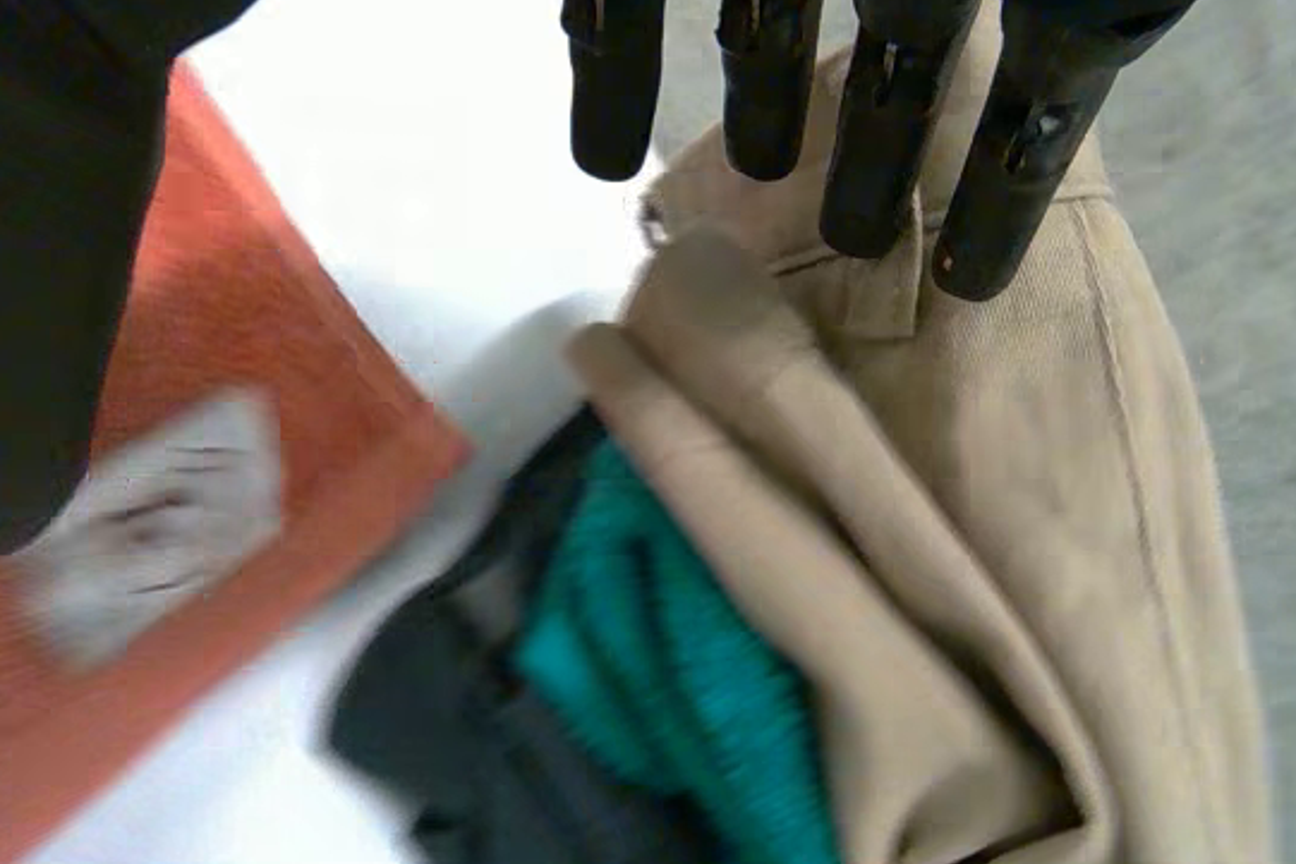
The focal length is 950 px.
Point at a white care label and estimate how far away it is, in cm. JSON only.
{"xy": [159, 520], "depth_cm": 19.9}
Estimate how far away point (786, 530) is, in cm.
16.0
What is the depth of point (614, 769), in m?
0.205
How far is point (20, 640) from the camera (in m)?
0.168
